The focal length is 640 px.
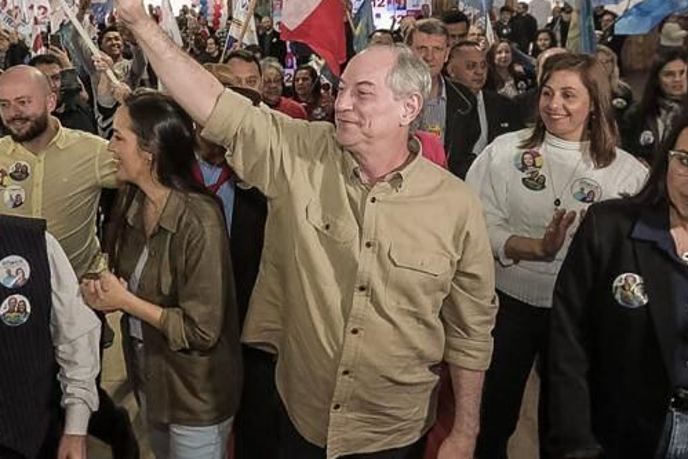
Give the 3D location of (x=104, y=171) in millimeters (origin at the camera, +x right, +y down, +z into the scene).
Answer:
(-1094, -263, 2796)

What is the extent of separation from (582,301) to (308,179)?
0.87 meters

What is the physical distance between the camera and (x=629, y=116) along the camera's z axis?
4026mm

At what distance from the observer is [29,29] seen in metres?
12.8

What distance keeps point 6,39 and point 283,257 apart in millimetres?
9009

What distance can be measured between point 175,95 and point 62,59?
424cm

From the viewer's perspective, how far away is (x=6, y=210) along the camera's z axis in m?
2.67

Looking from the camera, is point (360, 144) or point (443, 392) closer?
point (360, 144)

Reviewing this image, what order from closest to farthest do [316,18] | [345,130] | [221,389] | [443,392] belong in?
[345,130], [221,389], [316,18], [443,392]

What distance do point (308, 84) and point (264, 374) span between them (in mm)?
4054

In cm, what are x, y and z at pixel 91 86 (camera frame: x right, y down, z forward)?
(-261, -147, 622)

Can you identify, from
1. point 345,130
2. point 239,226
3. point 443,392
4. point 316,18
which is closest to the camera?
point 345,130

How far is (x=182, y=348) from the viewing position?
2006mm

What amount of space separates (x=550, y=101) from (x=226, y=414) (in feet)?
5.47

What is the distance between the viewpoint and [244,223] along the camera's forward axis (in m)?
2.58

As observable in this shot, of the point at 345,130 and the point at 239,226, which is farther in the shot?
the point at 239,226

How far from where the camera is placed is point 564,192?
2.63 m

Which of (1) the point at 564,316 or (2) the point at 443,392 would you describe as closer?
(1) the point at 564,316

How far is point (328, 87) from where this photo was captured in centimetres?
628

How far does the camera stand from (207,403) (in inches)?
82.3

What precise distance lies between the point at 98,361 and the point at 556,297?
1446 millimetres

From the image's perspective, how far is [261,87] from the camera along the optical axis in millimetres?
3790

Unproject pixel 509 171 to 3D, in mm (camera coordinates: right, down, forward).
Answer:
(659, -252, 2715)
